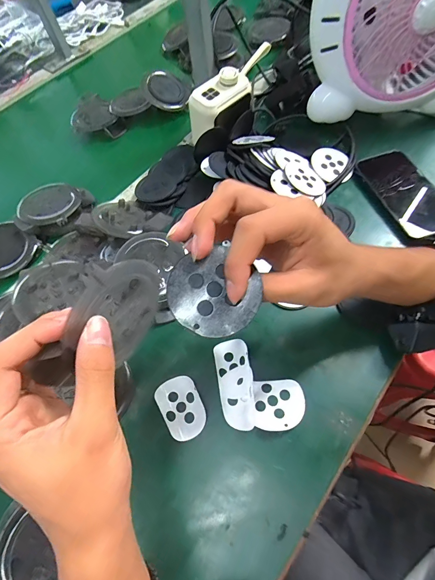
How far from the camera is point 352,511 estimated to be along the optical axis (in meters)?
0.390

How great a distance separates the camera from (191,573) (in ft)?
0.826

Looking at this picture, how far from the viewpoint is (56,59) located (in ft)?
2.205

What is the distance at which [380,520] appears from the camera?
0.378 m

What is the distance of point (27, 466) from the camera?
15.7 cm

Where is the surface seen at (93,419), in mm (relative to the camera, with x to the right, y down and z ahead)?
(-70, 73, 171)

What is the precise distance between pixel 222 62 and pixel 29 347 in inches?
26.82

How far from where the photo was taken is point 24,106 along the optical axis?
0.730m

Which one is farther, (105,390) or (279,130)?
(279,130)

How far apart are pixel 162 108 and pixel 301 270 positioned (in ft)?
1.576

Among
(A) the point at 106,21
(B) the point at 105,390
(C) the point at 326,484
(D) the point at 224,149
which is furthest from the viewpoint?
(A) the point at 106,21

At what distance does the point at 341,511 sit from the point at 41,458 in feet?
1.309

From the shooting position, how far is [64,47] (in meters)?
0.664

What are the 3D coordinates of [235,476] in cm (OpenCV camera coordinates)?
(1.7, 17.3, 28.3)

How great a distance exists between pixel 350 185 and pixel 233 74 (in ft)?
0.726

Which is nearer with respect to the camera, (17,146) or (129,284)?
(129,284)

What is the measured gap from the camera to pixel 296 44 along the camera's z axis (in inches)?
23.47

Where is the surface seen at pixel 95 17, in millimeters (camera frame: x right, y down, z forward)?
(-300, -672, 751)

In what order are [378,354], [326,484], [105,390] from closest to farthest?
1. [105,390]
2. [326,484]
3. [378,354]

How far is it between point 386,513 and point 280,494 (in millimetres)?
225

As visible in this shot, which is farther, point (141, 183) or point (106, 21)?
point (106, 21)

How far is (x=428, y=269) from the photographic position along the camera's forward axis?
0.267 m

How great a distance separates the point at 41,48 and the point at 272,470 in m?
0.995
